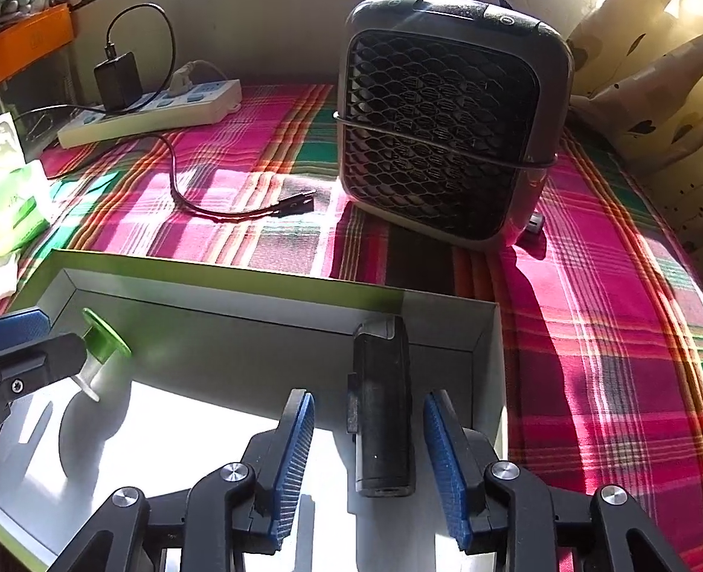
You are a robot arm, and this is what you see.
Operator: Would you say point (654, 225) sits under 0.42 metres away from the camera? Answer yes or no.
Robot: yes
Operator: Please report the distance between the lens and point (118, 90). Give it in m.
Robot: It's 0.33 metres away.
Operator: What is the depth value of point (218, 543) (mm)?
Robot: Estimated at 53 millimetres.
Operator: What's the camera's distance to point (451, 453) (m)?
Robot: About 0.08 metres.
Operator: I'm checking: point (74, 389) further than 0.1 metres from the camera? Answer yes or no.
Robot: yes
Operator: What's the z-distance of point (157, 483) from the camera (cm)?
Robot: Maybe 12 centimetres.
